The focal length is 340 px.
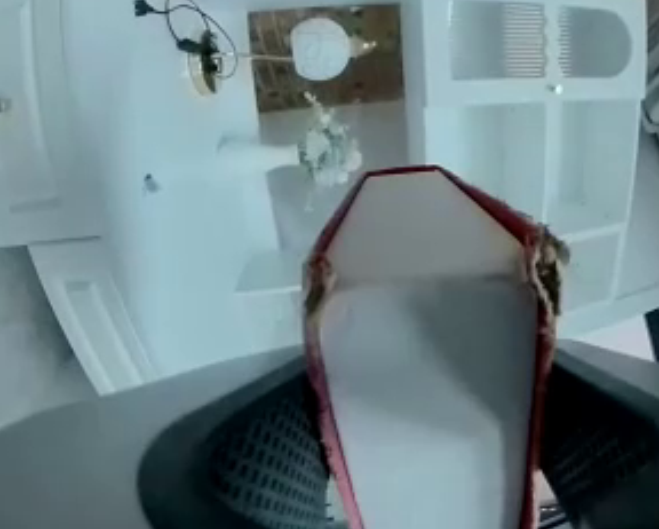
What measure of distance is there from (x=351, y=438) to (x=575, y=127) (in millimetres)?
1283

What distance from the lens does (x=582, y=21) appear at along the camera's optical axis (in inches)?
24.04

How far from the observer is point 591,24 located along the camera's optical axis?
616 mm

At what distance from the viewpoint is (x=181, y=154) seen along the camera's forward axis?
72.0cm

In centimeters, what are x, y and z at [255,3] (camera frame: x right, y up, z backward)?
(-23.9, 66.4, -77.3)

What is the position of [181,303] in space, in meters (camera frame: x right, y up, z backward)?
(-0.290, -0.082, -0.711)

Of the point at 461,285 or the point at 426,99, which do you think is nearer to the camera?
the point at 461,285

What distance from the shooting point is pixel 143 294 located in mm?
588

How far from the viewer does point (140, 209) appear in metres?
0.583

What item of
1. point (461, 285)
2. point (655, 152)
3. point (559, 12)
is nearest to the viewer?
point (461, 285)

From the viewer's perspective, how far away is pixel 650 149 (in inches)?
50.10

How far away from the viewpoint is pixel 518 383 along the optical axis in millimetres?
71

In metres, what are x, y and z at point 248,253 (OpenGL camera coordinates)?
(-0.247, 0.031, -1.097)

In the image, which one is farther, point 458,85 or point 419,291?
point 458,85

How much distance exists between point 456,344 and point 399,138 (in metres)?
1.537

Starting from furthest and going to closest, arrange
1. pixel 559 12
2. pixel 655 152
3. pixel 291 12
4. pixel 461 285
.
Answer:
pixel 655 152 → pixel 291 12 → pixel 559 12 → pixel 461 285

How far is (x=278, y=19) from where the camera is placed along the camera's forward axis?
1.015m

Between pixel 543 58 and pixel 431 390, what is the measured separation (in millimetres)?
911

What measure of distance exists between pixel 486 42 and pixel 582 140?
0.626 meters

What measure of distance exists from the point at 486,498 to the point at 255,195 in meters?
1.095

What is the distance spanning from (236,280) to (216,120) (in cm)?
42.8

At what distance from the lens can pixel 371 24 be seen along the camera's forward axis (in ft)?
3.384

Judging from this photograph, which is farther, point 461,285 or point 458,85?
point 458,85
